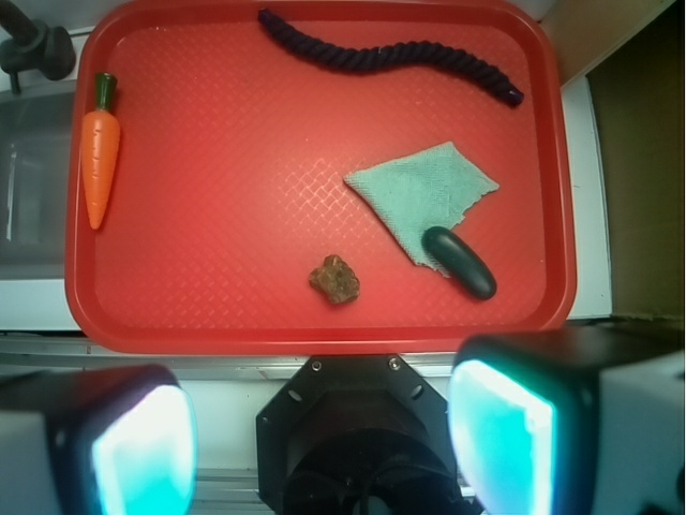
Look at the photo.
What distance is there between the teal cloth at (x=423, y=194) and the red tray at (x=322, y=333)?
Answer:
~5.5 in
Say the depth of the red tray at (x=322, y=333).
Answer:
Maybe 11.1 in.
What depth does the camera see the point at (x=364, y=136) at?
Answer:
Approximately 11.6 in.
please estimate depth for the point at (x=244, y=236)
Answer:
The point at (x=244, y=236) sits about 11.3 in away.
